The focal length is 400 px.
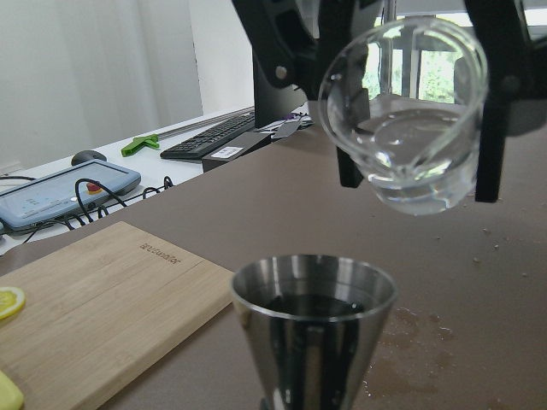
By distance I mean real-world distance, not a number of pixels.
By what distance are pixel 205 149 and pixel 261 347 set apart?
3.460ft

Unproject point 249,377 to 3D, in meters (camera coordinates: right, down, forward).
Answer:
(-0.021, 0.142, 0.330)

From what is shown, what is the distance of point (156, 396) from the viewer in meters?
0.319

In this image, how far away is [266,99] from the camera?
0.907 m

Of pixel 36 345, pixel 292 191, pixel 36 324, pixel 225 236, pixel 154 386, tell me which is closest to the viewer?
pixel 154 386

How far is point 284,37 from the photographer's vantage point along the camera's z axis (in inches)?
5.37

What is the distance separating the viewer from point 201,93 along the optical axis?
2.323 meters

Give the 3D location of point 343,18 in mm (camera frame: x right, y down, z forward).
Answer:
(22, -59, 124)

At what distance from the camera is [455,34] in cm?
11.2

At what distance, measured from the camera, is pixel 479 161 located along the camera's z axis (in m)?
0.127

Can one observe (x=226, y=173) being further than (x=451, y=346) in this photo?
Yes

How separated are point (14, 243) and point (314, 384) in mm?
804

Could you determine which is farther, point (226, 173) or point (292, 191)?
point (226, 173)

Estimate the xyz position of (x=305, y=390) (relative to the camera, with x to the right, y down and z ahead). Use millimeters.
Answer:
(9, 51, 110)

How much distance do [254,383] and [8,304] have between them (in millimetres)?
263

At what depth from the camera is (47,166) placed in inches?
46.32

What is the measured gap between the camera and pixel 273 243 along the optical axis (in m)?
0.519

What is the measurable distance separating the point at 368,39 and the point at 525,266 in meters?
0.424

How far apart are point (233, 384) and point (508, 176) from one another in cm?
58.2

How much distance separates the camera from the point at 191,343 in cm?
36.8

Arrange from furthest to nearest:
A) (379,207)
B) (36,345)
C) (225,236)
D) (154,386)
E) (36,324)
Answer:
(379,207)
(225,236)
(36,324)
(36,345)
(154,386)

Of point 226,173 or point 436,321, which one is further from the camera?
point 226,173

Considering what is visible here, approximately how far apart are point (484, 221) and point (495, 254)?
0.084 m
